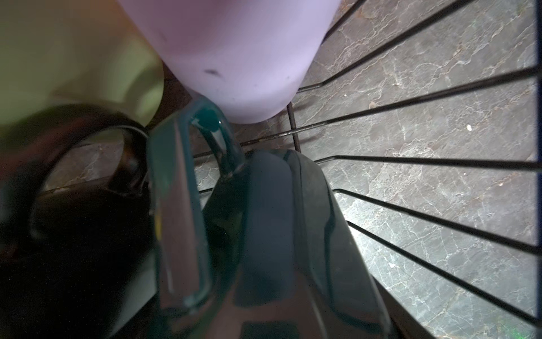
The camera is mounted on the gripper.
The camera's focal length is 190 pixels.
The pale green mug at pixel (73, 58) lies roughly 116 mm from the fingertips.
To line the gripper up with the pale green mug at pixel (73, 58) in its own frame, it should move 71 mm to the left and 90 mm up.
